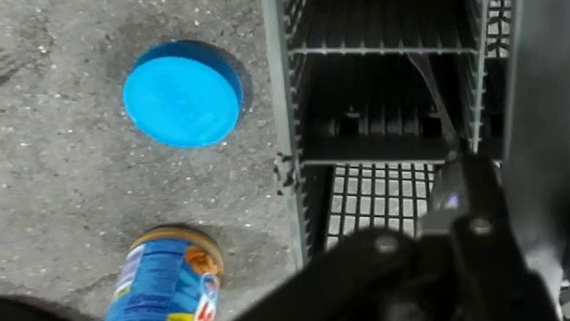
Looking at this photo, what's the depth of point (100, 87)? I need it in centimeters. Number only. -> 45.9
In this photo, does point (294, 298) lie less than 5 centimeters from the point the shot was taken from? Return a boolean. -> False
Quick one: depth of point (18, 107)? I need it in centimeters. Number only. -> 47.6
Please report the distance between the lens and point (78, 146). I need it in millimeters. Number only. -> 493
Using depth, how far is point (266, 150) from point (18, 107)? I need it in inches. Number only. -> 6.5
